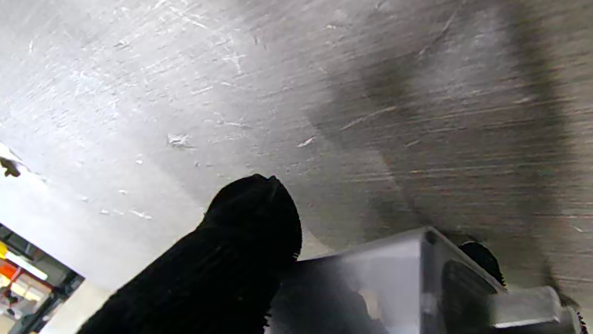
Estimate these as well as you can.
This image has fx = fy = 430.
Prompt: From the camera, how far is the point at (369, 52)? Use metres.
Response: 0.089 metres

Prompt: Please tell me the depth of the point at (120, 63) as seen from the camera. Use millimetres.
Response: 150 millimetres

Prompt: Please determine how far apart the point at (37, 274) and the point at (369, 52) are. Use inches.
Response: 97.1 inches

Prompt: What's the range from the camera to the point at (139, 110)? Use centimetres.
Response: 17.1 centimetres

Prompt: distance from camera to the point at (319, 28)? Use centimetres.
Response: 9.2 centimetres

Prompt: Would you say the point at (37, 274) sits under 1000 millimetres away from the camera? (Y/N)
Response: N

